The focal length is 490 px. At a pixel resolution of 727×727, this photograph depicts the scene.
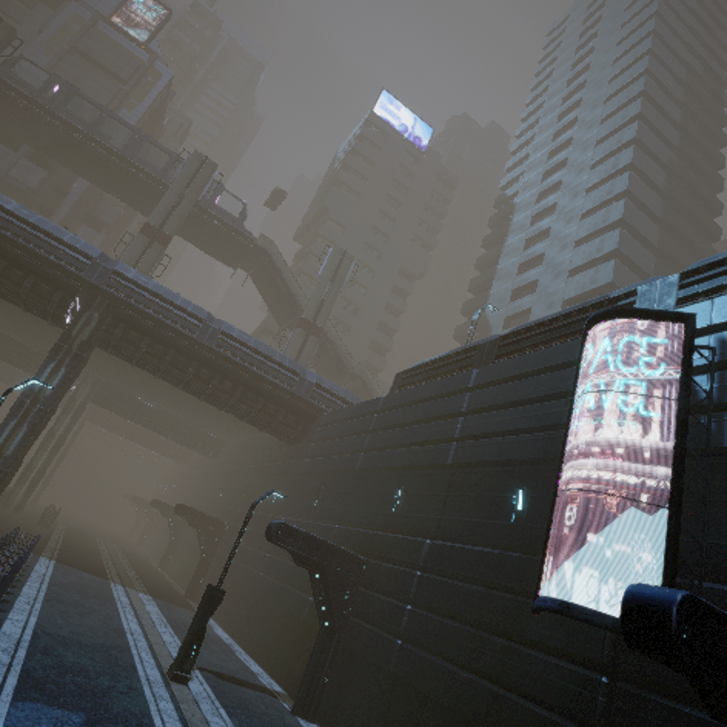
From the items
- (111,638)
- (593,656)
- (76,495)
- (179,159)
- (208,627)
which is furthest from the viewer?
(76,495)

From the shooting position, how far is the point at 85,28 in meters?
50.8

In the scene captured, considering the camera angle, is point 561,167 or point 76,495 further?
point 76,495

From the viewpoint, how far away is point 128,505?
73249mm

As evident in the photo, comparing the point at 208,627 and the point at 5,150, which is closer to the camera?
the point at 208,627

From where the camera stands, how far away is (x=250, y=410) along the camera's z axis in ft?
87.0

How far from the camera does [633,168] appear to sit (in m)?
40.8

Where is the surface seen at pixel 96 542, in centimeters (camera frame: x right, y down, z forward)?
(-2261, 1509, 4009)

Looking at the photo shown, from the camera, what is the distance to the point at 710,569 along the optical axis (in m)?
8.83

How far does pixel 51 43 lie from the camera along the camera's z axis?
49.4 meters

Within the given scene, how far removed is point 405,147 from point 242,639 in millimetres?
67812

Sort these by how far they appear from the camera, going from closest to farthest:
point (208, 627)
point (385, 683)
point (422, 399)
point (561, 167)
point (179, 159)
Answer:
point (385, 683), point (422, 399), point (208, 627), point (179, 159), point (561, 167)

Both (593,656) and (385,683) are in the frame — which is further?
(385,683)

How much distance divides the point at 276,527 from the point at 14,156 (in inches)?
1788

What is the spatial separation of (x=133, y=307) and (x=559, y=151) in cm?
4639

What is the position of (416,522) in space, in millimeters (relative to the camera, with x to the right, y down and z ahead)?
(1648, 5133, 16070)

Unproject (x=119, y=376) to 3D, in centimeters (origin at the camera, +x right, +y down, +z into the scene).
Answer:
(-1936, 101, 3763)

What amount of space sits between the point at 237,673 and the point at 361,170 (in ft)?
205

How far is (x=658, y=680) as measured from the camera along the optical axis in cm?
843

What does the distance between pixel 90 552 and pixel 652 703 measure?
34379 mm

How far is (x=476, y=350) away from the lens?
18.6m

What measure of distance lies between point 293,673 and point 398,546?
21.6ft

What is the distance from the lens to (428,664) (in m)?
12.4
